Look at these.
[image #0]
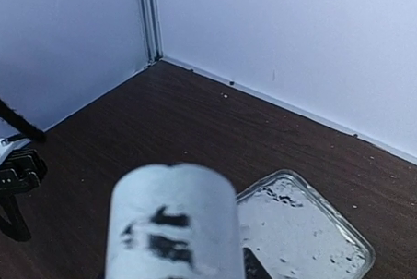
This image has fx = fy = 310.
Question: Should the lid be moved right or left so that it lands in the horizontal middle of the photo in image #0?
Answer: left

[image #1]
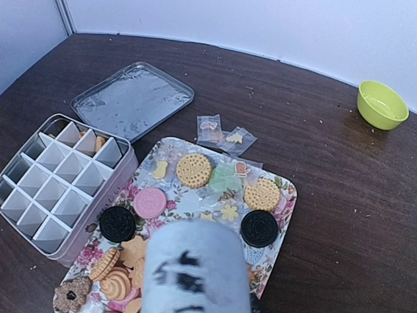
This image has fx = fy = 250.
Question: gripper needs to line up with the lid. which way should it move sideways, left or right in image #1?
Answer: left

